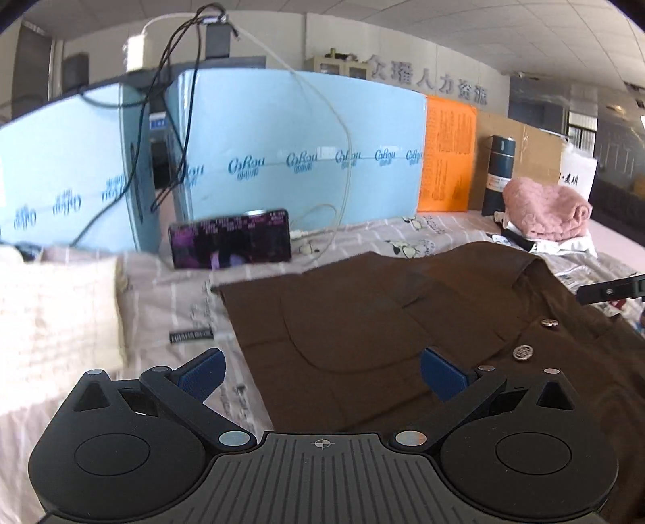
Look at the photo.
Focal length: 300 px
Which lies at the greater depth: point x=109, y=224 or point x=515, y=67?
Point x=515, y=67.
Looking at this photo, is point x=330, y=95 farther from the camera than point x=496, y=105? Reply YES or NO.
NO.
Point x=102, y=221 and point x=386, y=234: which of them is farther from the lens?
Point x=386, y=234.
